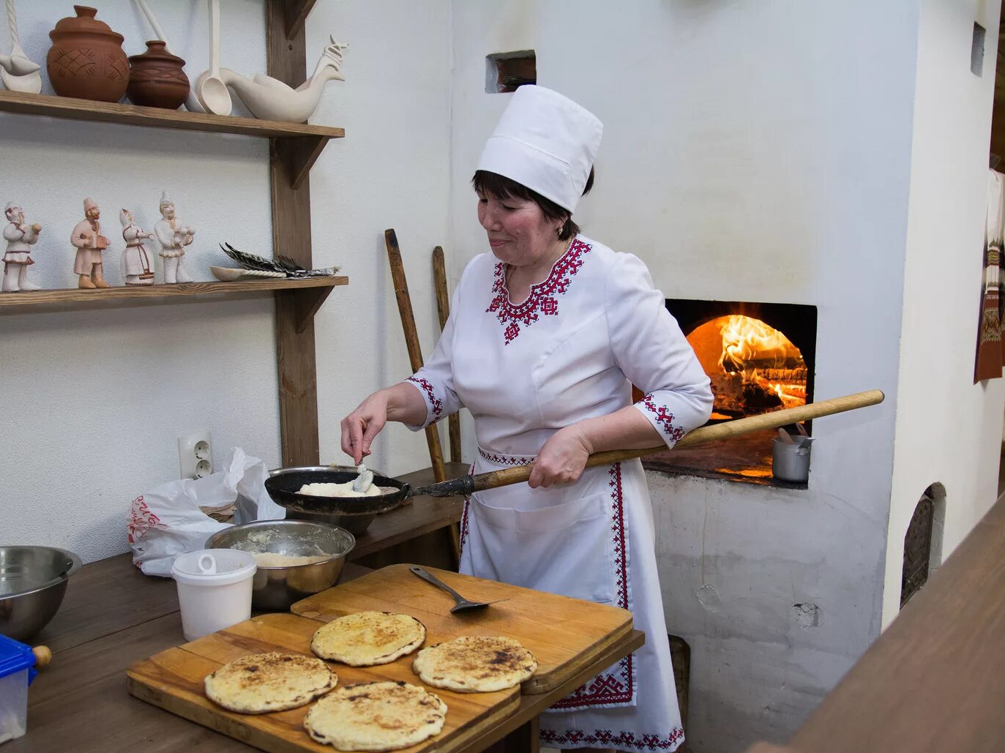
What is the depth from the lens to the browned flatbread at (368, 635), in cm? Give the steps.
Opposite edges: (312, 638), (425, 638)
Physical span parallel to the image plane ≈ 19.2 cm
Span in the image = 425 - 312 = 113 px
Focal length ≈ 920 px
Distance from the camera = focal length × physical span / span in the image = 920 × 19.2 / 113 = 156.3 cm
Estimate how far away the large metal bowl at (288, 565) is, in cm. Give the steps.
Opposite edges: (204, 547), (355, 539)
Physical span parallel to the image plane ≈ 32.6 cm
Span in the image = √((355 - 204)² + (547 - 539)²) = 151 px
Distance from the camera = focal length × physical span / span in the image = 920 × 32.6 / 151 = 198.6 cm
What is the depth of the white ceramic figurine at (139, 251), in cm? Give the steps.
Opposite edges: (127, 209), (131, 285)
Physical span parallel to the image plane ≈ 17.5 cm
Span in the image = √((131 - 127)² + (285 - 209)²) = 76 px
Distance from the camera = focal length × physical span / span in the image = 920 × 17.5 / 76 = 211.8 cm
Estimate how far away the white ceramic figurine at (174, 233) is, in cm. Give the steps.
Opposite edges: (172, 202), (165, 283)
Physical span parallel to the image plane ≈ 19.6 cm
Span in the image = √((172 - 165)² + (283 - 202)²) = 81 px
Distance from the camera = focal length × physical span / span in the image = 920 × 19.6 / 81 = 222.6 cm
